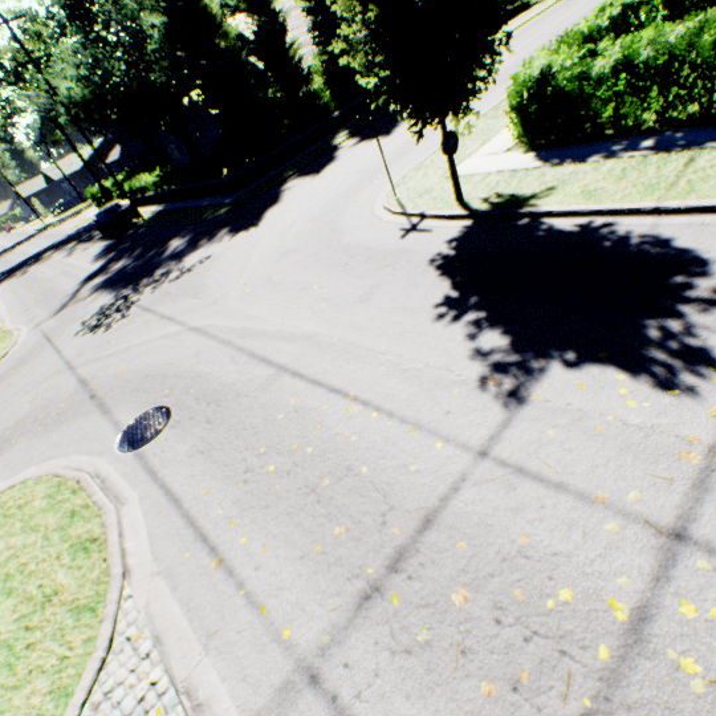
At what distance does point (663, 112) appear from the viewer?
8872mm

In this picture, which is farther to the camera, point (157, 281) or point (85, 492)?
point (157, 281)

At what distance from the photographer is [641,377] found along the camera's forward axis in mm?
4737

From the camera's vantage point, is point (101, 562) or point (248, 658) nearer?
point (248, 658)

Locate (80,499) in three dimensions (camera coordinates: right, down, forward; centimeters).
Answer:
(-449, 229, 672)

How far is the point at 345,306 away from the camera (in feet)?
28.1

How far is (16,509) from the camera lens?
717 centimetres

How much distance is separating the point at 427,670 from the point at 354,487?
2.01m

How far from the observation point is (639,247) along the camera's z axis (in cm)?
654

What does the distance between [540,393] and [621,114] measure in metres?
7.67

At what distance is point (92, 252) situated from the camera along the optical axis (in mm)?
26612

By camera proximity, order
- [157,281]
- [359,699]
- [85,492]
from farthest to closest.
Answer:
[157,281] > [85,492] > [359,699]

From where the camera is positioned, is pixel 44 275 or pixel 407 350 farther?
pixel 44 275

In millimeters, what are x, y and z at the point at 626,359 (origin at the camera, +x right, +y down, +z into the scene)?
(3116, 29, 4992)

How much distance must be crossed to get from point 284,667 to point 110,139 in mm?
91355

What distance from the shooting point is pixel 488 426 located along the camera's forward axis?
4.97 metres

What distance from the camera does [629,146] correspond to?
29.8 ft

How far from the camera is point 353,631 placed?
3.76 metres

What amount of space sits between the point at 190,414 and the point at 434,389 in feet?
14.9

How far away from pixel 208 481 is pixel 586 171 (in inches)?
366

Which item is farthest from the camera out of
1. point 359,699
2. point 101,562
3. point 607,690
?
point 101,562

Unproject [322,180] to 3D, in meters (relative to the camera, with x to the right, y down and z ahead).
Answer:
(-1.45, -7.25, 17.59)

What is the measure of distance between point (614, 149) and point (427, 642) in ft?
33.3
